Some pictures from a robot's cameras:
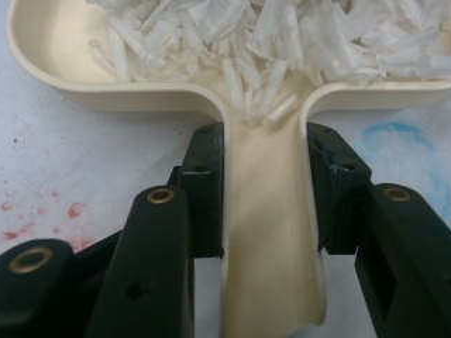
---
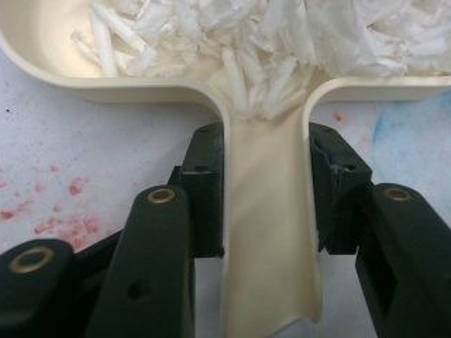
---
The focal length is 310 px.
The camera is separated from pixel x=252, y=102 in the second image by 9.6cm.
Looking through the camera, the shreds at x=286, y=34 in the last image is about 9.2cm away.
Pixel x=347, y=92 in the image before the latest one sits 9.4cm from the camera.
